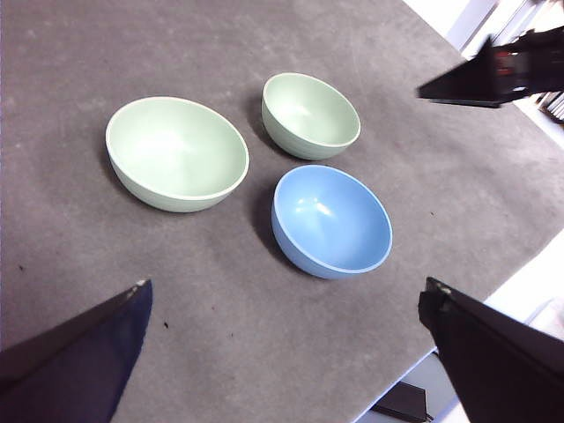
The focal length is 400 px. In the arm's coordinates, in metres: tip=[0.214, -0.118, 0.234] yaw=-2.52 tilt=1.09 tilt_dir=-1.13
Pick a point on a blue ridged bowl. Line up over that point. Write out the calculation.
Blue ridged bowl: at (334, 219)
Going straight down, the gripper lands: below the picture
Offset right in the picture ≈ 0.135 m
Offset up in the picture ≈ 0.237 m
Picture right, in the arm's axes = (cos(yaw), sin(yaw)) = (cos(-2.52), sin(-2.52)) = (-0.813, -0.582)
Picture up, in the arm's axes = (-sin(yaw), cos(yaw)) = (0.582, -0.813)
Move = offset right × picture right + offset up × picture up = 0.135 × (-0.813, -0.582) + 0.237 × (0.582, -0.813) = (0.028, -0.271) m
Target = tip + move = (0.214, -0.118) + (0.028, -0.271) = (0.242, -0.389) m
Distance to move = √(0.028² + (-0.271)²) = 0.272 m
Already lined up (within 0.02 m)? 0.272 ≥ 0.02, so no
